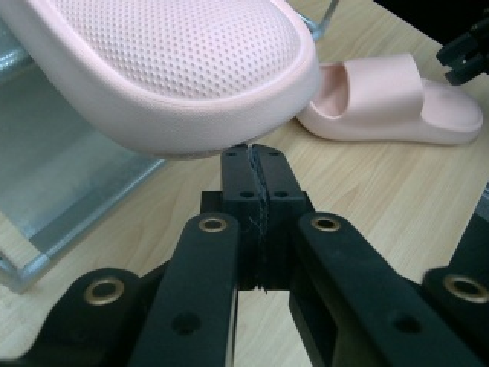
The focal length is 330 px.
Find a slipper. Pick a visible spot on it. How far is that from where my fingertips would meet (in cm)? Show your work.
Where the fingertips would meet: pixel (242, 169), depth ≈ 10.8 cm
Slipper: pixel (375, 103), depth ≈ 35.7 cm
Ahead = object depth - fingertip depth = 35.7 - 10.8 = 24.9 cm
Right of the fingertips ≈ 15.4 cm
Down from the fingertips ≈ -8.2 cm
Distance = sqrt(ahead^2 + right^2 + down^2) = sqrt(24.9^2 + 15.4^2 + (-8.2)^2) = 30.4 cm
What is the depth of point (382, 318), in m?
0.052
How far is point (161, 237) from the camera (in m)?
0.307
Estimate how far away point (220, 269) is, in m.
0.065
